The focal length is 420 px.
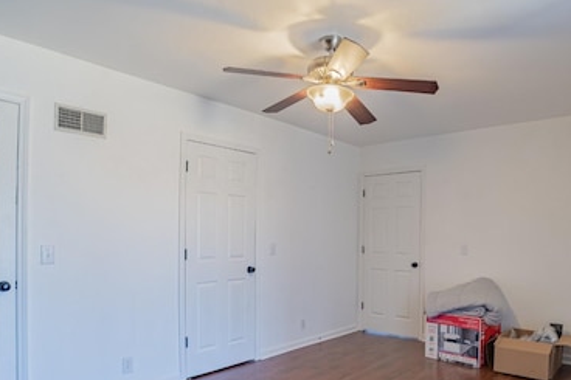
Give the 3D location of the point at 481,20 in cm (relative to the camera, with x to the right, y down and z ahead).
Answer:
(113, -95, 242)

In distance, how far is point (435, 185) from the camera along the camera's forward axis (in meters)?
5.01

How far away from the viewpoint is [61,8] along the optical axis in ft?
8.64

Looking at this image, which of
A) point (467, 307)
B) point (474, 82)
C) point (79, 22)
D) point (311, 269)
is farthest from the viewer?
point (311, 269)

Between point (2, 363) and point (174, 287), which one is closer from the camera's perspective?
point (2, 363)

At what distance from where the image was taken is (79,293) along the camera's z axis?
125 inches

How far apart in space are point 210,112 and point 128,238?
1382 millimetres

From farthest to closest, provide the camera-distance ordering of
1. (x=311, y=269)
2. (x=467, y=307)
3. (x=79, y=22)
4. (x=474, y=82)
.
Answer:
(x=311, y=269)
(x=467, y=307)
(x=474, y=82)
(x=79, y=22)

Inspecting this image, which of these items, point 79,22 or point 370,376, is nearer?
point 79,22

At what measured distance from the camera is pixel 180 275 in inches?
148

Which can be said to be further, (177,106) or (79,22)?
(177,106)

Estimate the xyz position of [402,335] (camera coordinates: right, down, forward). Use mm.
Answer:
(1511, 1878, 5062)

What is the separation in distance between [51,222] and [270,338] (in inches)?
94.4

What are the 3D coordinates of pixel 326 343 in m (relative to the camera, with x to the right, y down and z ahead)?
(0.51, 1.87, 4.86)

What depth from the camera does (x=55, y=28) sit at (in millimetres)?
2881

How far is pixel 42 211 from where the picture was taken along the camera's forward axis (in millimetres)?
3078

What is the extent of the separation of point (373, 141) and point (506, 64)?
253 cm

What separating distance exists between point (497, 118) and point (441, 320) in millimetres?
2196

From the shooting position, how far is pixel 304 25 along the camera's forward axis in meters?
2.61

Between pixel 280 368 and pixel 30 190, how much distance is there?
2.56m

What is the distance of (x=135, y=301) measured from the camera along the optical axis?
345cm

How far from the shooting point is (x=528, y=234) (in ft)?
13.9

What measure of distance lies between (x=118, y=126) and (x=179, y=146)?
1.70 ft
